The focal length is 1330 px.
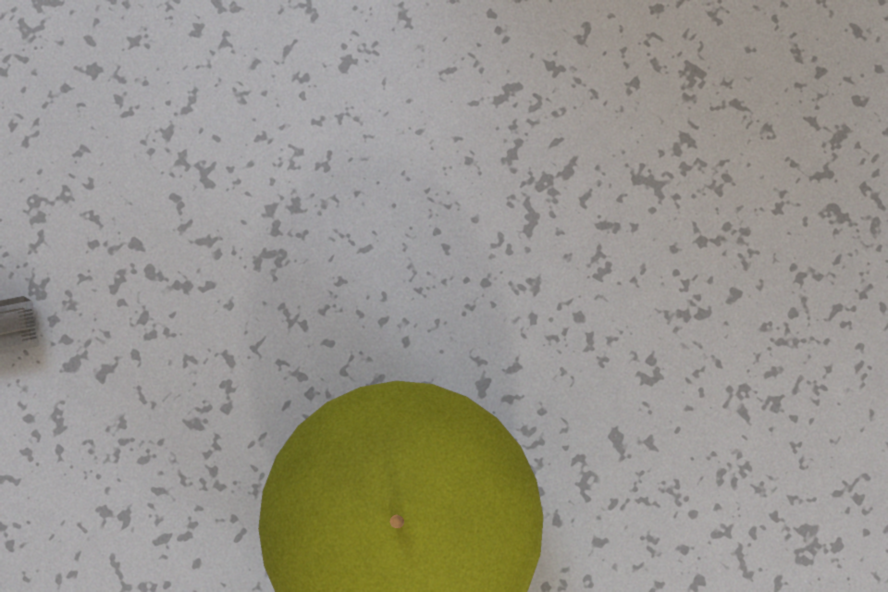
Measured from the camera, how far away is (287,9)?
34.4 cm

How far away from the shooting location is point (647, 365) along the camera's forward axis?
0.329 meters

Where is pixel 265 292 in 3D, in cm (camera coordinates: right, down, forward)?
(-4.4, -0.1, 33.1)

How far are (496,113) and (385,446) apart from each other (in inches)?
4.20

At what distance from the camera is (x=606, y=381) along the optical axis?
32.8 cm

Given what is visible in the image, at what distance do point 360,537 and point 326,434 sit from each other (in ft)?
0.079

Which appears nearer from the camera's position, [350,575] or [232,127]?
[350,575]

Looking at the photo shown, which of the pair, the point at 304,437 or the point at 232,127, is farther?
the point at 232,127

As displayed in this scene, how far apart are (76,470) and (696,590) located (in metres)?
0.153

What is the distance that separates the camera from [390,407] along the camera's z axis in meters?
0.278

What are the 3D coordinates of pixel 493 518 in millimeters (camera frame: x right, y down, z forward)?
(10, 45, 271)

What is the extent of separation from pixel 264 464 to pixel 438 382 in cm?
4.7

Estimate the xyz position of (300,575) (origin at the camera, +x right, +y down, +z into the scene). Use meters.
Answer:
(-0.029, 0.057, 0.271)

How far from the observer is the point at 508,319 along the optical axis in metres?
0.331

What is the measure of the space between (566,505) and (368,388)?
6.5 cm

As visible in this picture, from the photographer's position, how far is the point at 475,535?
268 mm

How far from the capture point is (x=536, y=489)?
0.288m

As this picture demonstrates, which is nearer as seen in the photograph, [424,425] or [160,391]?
[424,425]

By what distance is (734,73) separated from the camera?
1.123 ft

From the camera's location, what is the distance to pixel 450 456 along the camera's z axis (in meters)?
0.271

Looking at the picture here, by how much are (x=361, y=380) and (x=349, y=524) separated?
66 mm
